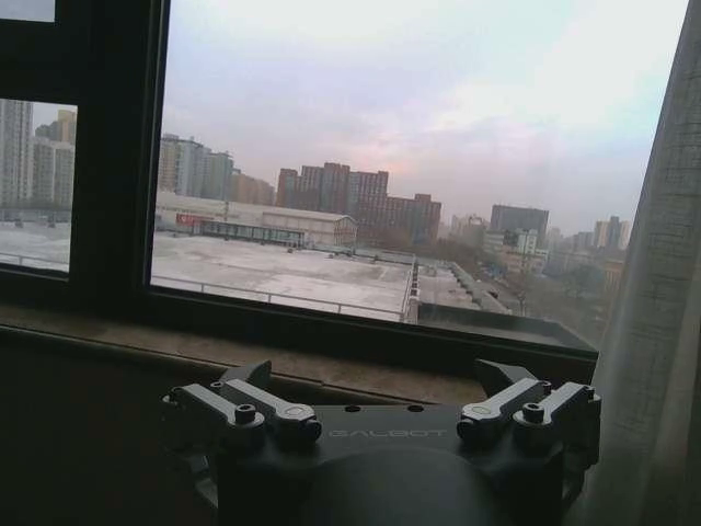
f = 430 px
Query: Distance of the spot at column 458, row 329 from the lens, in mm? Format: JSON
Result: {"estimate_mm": 565}
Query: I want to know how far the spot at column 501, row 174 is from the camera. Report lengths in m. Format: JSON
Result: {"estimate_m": 0.550}
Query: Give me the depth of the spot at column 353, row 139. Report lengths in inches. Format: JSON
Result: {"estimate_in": 22.4}
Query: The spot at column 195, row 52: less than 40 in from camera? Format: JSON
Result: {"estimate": true}
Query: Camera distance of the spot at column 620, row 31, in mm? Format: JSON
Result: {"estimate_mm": 525}
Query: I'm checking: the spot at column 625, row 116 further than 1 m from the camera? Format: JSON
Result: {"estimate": false}
